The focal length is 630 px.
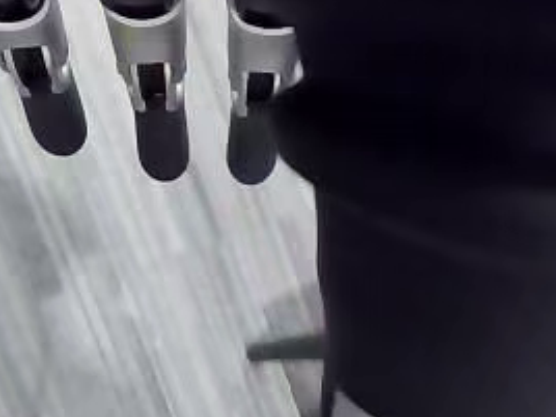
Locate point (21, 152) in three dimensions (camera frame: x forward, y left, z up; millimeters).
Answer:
(629, 253, 54)

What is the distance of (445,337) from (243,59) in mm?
93

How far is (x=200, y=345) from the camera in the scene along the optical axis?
0.696 metres

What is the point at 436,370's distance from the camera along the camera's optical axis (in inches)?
2.66

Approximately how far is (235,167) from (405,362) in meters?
0.113

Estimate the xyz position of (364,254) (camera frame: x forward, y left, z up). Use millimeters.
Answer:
(67, -9, -5)

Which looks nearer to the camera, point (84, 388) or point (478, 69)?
point (478, 69)

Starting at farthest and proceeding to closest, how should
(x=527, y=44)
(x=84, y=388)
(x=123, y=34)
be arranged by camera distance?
(x=84, y=388)
(x=123, y=34)
(x=527, y=44)

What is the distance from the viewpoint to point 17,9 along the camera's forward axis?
12.0 cm

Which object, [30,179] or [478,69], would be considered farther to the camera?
[30,179]

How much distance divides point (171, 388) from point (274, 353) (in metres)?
0.136

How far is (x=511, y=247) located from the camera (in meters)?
0.059

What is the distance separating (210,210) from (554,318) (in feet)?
2.216

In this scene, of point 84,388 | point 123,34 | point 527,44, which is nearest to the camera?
point 527,44

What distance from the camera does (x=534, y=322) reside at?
0.205ft

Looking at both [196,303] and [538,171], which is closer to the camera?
[538,171]

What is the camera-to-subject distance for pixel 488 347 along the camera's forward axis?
0.065 meters

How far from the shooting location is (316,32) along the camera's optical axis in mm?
62

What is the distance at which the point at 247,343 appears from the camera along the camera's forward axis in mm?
728

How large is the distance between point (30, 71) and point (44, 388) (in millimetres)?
527

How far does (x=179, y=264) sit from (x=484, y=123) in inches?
25.90

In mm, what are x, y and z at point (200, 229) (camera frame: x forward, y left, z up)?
(717, 89, -24)

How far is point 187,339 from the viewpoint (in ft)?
2.261
